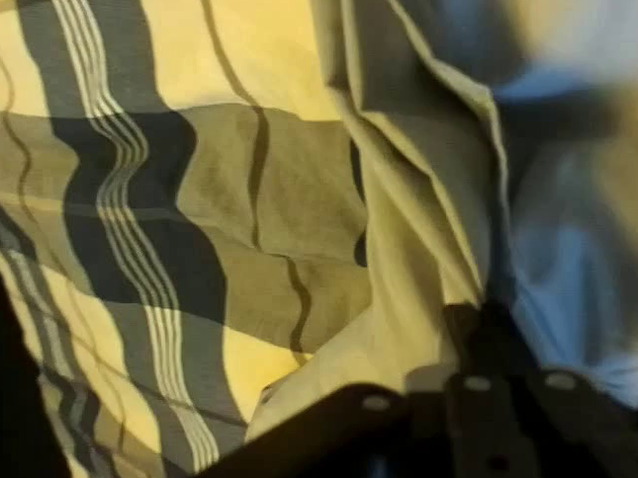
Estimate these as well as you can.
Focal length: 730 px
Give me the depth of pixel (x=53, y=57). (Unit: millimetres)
489 mm

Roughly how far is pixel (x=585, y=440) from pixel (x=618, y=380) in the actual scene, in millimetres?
124 mm

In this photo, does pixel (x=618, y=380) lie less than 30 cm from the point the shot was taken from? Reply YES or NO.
YES

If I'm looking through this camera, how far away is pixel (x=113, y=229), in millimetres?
520 mm

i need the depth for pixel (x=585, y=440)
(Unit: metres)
0.101 m

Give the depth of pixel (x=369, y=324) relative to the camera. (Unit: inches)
12.6 in

